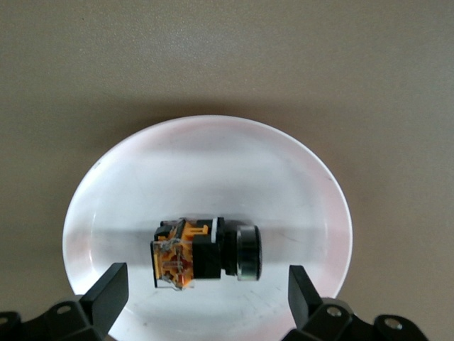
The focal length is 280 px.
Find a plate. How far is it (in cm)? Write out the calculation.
Pixel: (234, 168)
Endpoints: (64, 228), (351, 228)
Size in pixels = 351 - 64 = 287 px
Physical size ≈ 18.1 cm
Distance = focal length * physical size / size in pixels = 280 * 18.1 / 287 = 17.7 cm
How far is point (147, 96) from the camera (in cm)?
16.5
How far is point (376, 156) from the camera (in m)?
0.185
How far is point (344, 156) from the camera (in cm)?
18.4
